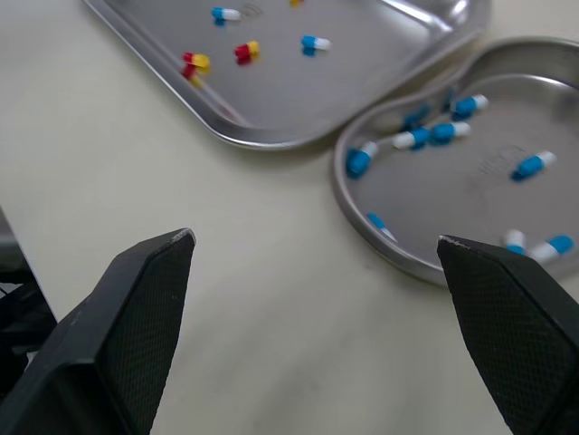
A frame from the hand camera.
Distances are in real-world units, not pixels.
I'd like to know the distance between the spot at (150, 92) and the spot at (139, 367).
223 mm
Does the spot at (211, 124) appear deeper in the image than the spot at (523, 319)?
yes
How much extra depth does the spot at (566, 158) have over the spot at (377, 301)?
34 mm
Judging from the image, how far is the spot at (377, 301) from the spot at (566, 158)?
137 mm
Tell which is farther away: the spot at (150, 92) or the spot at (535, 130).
the spot at (150, 92)
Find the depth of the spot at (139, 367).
64 mm
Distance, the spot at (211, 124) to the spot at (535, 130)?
184 mm
